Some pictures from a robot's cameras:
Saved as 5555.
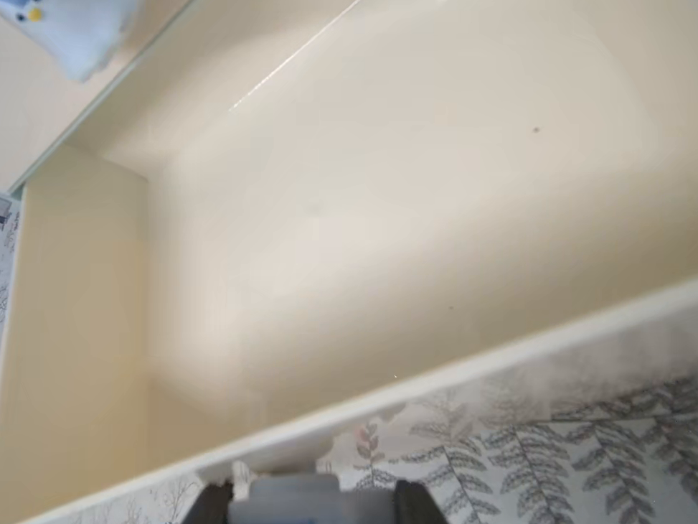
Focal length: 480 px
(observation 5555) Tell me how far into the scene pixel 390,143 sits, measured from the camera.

about 14.0 centimetres

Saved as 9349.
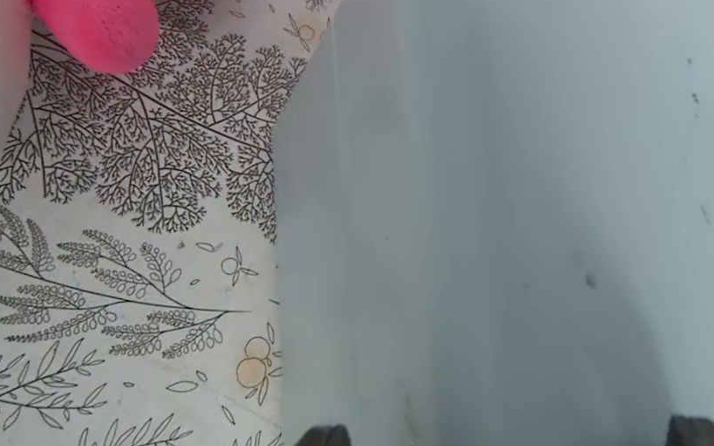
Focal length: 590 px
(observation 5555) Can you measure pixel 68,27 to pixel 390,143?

about 8.5 centimetres

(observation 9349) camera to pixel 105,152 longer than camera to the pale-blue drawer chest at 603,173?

yep

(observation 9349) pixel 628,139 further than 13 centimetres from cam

nope

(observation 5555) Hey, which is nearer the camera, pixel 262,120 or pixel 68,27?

pixel 68,27

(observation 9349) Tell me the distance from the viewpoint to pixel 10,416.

about 22.6 centimetres

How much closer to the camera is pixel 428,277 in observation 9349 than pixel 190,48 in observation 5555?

4.8 centimetres

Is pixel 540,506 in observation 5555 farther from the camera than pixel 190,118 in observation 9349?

nope

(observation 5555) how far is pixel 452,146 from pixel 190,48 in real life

about 8.7 centimetres

